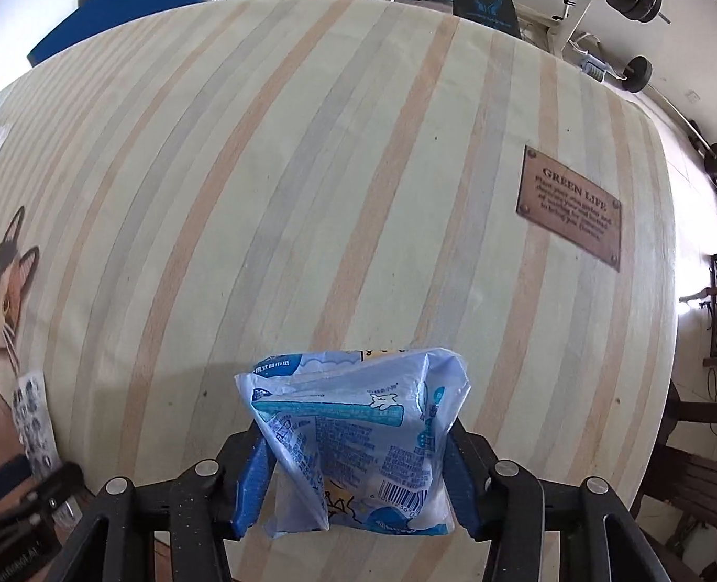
The striped tablecloth at (358, 176) is how far from the camera?
0.135 m
The crumpled blue-and-white plastic wrapper at (358, 428) is how far from the camera?
0.083 m
The surface at (449, 144) is how far from the camera?
0.139 m
The surface at (286, 154) is how far from the camera?
0.137 m
The surface at (343, 362) is how far from the camera?
0.094 m
